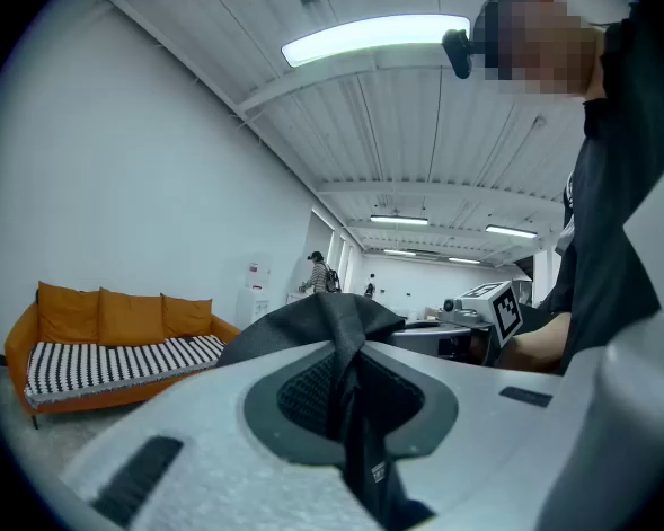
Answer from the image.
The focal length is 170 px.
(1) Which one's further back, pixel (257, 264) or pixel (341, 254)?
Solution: pixel (341, 254)
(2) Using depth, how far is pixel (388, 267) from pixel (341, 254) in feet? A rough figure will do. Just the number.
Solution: 6
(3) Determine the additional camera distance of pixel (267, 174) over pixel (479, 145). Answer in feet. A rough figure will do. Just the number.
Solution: 3
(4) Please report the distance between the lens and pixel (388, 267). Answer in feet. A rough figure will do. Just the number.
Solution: 18
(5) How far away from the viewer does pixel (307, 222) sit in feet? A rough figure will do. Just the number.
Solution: 10
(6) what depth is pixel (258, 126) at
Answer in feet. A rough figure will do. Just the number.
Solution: 5
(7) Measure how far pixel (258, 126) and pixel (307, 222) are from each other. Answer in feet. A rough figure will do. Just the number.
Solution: 6
